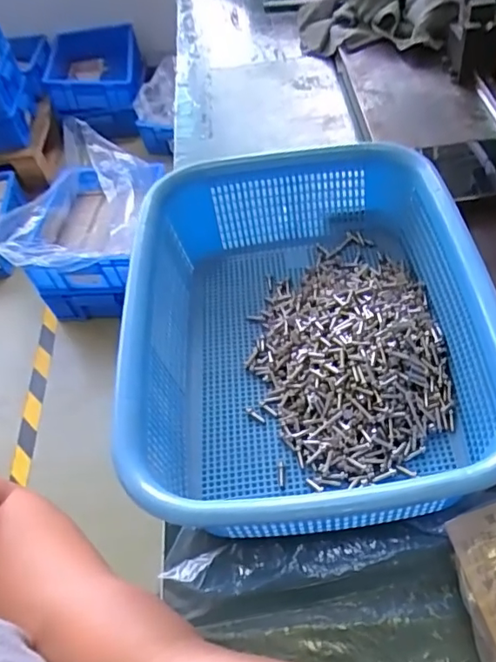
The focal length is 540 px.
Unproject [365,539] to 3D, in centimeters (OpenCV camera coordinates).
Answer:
(6.4, 11.4, 27.9)

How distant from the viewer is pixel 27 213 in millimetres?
1553

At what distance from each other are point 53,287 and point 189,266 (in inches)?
46.44

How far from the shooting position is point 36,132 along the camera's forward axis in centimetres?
226.6

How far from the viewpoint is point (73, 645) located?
243 millimetres

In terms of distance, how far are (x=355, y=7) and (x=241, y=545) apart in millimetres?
610

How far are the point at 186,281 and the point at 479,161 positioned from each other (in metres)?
0.298

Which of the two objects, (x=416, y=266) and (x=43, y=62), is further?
(x=43, y=62)

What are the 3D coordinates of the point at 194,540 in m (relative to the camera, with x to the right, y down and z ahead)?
(-0.030, 0.118, 0.297)

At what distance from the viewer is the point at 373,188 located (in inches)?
16.72

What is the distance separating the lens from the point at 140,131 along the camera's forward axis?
222.4 centimetres

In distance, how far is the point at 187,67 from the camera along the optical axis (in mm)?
729

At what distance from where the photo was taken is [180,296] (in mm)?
410

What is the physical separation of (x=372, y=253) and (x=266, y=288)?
9.1 centimetres

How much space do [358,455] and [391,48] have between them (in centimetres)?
51.1

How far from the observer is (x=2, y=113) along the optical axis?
2.177 meters

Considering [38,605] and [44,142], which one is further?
[44,142]

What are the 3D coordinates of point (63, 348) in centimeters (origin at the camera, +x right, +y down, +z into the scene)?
(-48.7, 5.8, 153.7)

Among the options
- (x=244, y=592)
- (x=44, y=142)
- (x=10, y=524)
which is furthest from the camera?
(x=44, y=142)

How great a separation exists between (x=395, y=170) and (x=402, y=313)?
0.383 feet

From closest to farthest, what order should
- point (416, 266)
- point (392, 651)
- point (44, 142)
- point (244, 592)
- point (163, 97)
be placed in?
1. point (392, 651)
2. point (244, 592)
3. point (416, 266)
4. point (163, 97)
5. point (44, 142)

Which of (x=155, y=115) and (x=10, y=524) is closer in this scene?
(x=10, y=524)

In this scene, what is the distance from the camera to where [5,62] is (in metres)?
2.311
